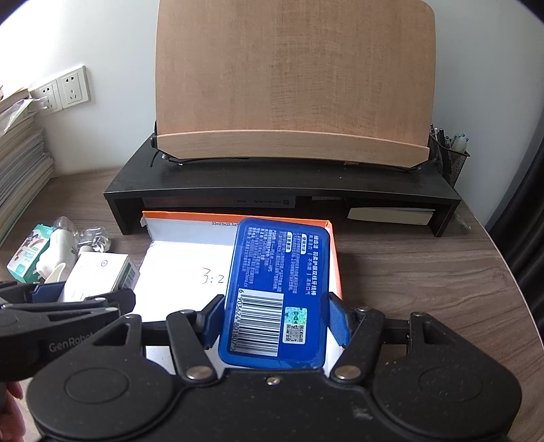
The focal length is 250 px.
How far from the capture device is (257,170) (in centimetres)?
30.7

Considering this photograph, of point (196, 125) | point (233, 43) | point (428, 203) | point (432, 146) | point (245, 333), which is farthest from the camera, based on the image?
point (432, 146)

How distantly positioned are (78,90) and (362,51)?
20.86 inches

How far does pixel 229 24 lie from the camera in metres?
0.231

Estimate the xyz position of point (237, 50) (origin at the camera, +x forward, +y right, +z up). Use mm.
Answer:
(253, -44, 235)

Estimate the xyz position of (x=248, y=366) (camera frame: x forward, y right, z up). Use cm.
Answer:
(10.8, -1.2, -6.0)

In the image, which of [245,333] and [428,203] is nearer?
[245,333]

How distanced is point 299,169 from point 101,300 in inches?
10.32

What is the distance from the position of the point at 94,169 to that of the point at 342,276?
577mm

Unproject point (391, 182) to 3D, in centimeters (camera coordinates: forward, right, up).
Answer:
(30.4, 15.7, 7.4)

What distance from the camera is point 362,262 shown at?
307 mm

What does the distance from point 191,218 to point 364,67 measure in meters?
0.297

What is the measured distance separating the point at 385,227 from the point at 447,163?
22.2 cm

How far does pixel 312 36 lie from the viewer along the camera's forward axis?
0.242 m

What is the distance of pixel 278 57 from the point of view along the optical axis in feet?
0.849

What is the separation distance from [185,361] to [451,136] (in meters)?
0.619

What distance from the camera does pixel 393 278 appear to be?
29.0 centimetres

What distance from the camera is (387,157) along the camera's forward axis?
31.3 centimetres

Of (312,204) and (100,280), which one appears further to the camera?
(312,204)

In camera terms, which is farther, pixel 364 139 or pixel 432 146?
pixel 432 146

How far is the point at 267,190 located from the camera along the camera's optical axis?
287mm

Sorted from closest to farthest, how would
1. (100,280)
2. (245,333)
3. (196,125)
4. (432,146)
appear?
1. (245,333)
2. (100,280)
3. (196,125)
4. (432,146)

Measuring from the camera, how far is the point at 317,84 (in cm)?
27.8
